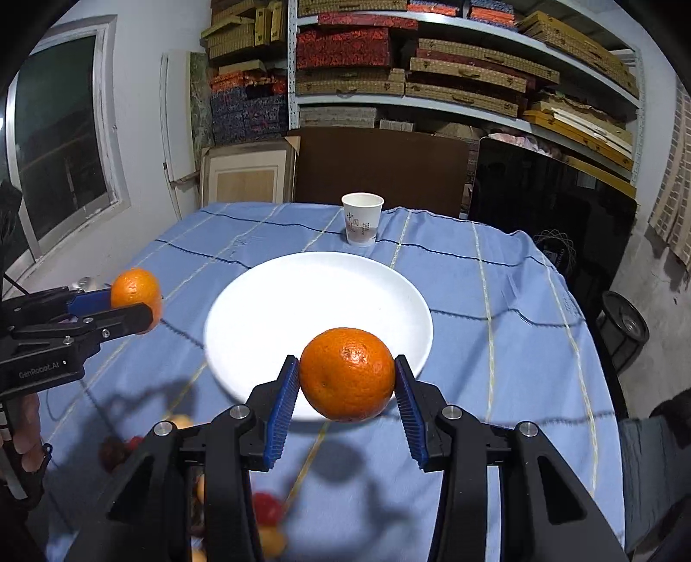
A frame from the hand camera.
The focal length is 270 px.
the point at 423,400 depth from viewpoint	87 mm
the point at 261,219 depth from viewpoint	567 mm
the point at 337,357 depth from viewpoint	106 mm
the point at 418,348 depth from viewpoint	260 mm
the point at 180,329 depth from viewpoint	308 mm
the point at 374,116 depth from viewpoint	1064 mm
